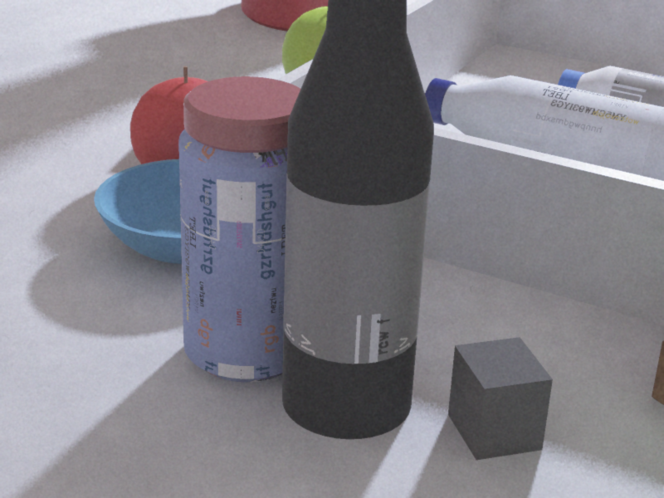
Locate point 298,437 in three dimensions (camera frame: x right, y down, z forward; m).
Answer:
(-0.015, 0.083, 0.538)

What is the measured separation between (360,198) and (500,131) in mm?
318

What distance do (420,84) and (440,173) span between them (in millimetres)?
179

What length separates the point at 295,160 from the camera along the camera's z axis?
1.612 feet

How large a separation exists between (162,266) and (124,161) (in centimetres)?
14.3

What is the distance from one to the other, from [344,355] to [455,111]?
0.326 meters

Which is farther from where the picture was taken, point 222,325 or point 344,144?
point 222,325

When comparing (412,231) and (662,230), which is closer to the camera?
(412,231)

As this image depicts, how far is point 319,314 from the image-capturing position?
512mm

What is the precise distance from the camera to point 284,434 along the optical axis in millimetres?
539

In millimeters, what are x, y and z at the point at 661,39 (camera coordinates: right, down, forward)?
(257, -164, 952)

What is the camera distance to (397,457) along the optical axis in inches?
20.78

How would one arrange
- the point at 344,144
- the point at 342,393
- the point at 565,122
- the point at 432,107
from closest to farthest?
the point at 344,144 < the point at 342,393 < the point at 565,122 < the point at 432,107

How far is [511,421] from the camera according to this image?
523 millimetres

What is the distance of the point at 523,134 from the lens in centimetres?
77.3

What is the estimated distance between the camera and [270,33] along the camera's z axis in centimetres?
103.1

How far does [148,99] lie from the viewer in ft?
2.410
